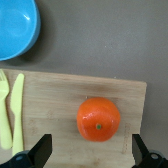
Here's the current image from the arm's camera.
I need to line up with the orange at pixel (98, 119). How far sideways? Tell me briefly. Close to 0.7 cm to the right.
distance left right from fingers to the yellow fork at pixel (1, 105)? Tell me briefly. 17.8 cm to the left or so.
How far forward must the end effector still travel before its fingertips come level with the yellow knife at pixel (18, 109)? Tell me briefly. 9.5 cm or so.
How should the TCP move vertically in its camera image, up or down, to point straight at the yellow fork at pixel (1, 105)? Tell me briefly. Should be up.
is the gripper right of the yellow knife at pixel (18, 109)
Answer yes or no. yes
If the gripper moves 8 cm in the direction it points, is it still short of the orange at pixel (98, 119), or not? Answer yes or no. no
